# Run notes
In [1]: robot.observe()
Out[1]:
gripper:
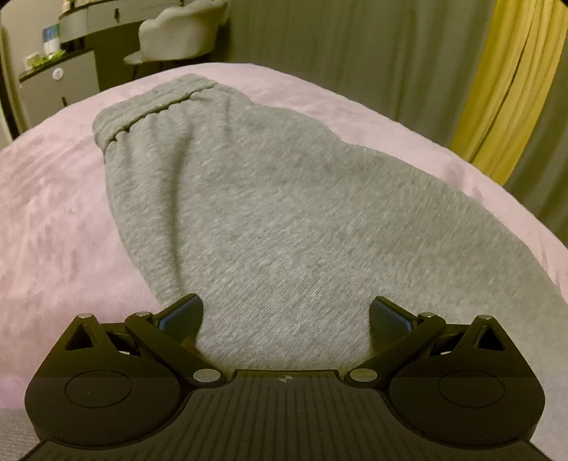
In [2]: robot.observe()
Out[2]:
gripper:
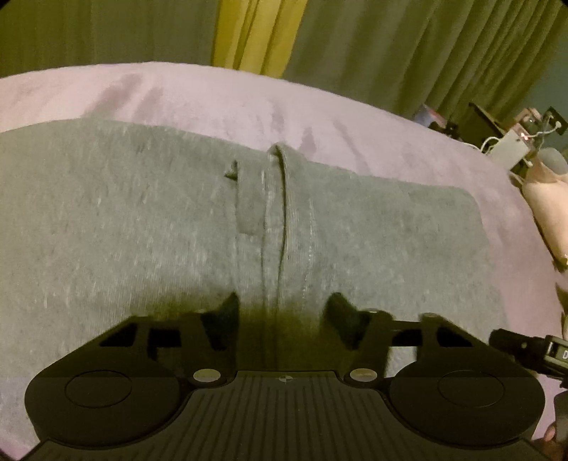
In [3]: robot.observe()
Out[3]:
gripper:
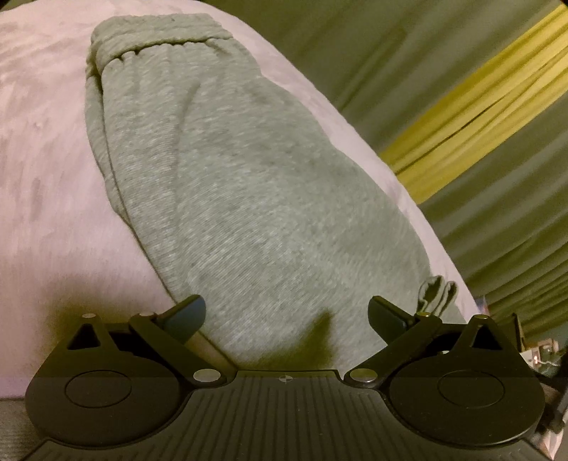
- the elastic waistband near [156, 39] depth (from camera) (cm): 13.5
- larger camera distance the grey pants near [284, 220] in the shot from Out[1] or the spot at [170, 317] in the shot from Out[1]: grey pants near [284, 220] in the shot from Out[1]
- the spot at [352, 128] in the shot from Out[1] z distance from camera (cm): 33.1
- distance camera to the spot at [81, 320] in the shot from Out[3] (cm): 7.2
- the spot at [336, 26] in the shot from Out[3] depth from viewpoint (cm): 81.2
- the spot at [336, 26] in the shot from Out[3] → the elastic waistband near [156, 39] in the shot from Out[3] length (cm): 102.2
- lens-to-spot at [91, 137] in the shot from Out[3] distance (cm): 13.1
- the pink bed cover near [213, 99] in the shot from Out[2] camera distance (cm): 24.6
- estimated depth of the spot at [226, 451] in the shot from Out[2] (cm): 3.7
